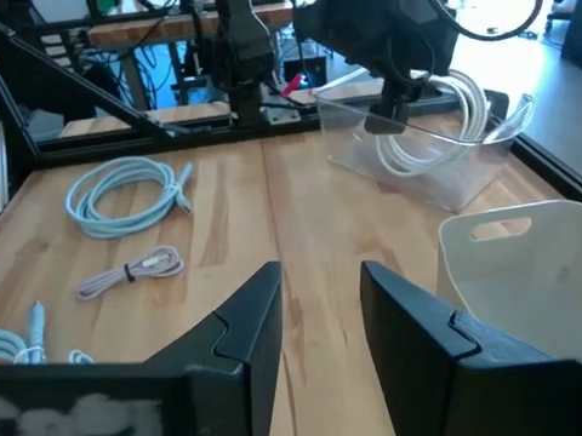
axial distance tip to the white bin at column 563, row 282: 22.1 cm
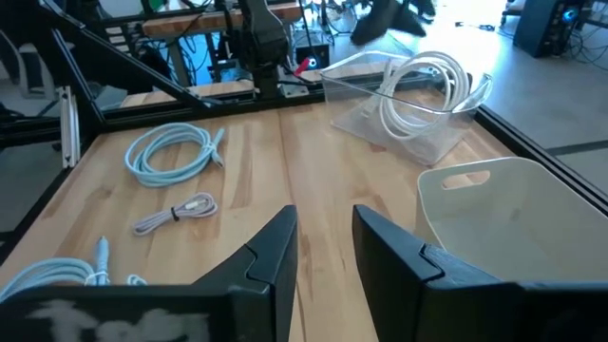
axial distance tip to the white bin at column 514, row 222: 22.1 cm
